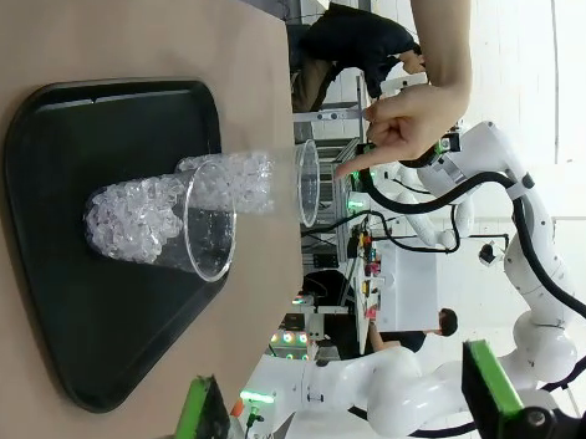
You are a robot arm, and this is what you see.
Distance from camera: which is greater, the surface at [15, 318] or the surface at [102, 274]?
the surface at [102, 274]

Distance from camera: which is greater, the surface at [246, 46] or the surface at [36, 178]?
the surface at [246, 46]

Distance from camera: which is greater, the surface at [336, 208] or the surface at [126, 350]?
the surface at [336, 208]

